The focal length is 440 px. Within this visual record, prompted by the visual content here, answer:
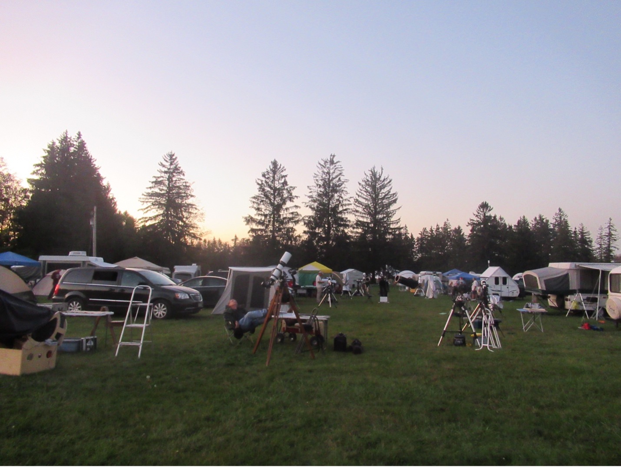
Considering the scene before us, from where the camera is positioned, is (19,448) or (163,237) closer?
(19,448)

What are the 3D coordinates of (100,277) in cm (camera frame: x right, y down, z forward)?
(-672, 139, 1414)

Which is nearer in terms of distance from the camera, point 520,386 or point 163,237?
point 520,386

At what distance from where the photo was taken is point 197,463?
143 inches

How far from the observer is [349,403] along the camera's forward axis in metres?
5.36

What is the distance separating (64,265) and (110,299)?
1683 cm

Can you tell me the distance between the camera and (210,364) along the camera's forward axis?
7.46 m

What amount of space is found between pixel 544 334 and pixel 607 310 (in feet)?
11.0

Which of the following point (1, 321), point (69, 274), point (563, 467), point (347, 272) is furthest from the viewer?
point (347, 272)

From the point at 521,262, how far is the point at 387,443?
64624 mm

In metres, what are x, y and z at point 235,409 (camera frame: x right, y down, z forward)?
(-0.87, 2.02, 5.09)

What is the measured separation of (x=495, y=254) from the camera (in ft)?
218

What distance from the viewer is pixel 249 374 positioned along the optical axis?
6840 millimetres

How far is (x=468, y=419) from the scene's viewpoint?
4852 millimetres

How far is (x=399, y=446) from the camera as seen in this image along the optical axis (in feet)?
13.3

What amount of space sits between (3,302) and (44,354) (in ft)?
3.87

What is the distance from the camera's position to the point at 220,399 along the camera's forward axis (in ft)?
17.8

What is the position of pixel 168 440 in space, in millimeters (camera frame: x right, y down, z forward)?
(-1320, 1921, 4094)

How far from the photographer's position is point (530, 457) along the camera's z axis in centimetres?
386

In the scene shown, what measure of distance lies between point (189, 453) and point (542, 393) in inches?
184

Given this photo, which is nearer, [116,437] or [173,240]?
[116,437]

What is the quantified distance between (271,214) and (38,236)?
868 inches

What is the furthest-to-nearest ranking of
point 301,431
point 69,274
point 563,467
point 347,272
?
point 347,272
point 69,274
point 301,431
point 563,467
